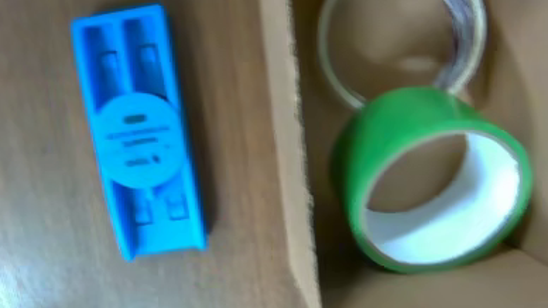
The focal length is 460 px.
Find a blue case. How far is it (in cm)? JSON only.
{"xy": [120, 38], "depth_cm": 26.0}
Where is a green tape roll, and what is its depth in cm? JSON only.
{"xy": [431, 238], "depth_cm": 26.4}
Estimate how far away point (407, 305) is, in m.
0.224
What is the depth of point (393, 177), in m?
0.289
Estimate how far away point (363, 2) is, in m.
0.270
